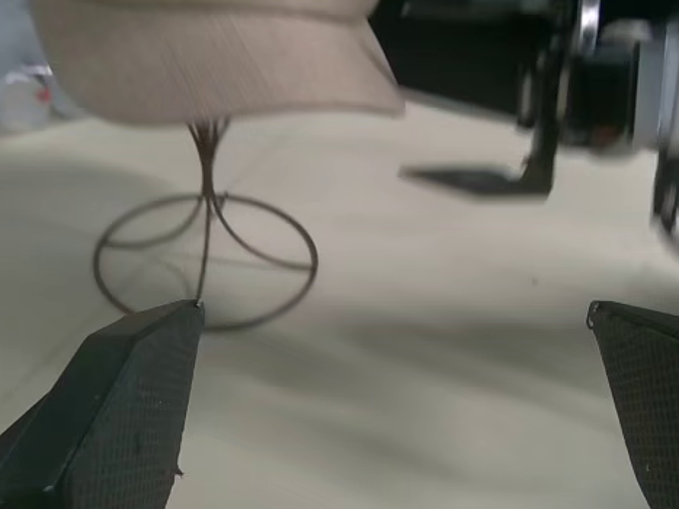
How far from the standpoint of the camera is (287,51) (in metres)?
0.231

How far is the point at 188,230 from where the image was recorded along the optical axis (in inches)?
16.50

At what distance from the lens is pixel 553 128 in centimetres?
25.6

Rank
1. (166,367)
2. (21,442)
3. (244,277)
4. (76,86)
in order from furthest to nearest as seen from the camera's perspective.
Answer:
1. (244,277)
2. (76,86)
3. (166,367)
4. (21,442)

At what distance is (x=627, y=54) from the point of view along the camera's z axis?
0.242 m

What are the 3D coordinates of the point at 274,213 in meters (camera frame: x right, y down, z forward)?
(-0.051, -0.032, 0.447)

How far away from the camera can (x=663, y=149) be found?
250 mm

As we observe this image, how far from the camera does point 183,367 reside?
90mm

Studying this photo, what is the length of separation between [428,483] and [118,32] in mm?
242

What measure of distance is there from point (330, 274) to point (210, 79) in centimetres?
20.0

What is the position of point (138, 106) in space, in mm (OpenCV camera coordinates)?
(-77, -56, 221)

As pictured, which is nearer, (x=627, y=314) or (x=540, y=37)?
(x=627, y=314)

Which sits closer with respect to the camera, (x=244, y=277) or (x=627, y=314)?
(x=627, y=314)

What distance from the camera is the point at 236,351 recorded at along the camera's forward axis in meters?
0.333

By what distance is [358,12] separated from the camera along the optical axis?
25.3 cm

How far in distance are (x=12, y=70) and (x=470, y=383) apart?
0.472 m

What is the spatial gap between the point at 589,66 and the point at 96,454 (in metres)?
0.247

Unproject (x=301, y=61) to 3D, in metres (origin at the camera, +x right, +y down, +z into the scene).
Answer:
(-0.015, -0.077, 0.232)

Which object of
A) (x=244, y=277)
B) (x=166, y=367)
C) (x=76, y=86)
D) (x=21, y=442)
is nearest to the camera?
(x=21, y=442)

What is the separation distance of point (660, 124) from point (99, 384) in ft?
0.824

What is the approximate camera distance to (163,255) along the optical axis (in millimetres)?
394

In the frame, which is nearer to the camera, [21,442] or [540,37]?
[21,442]

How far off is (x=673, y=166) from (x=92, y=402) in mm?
270
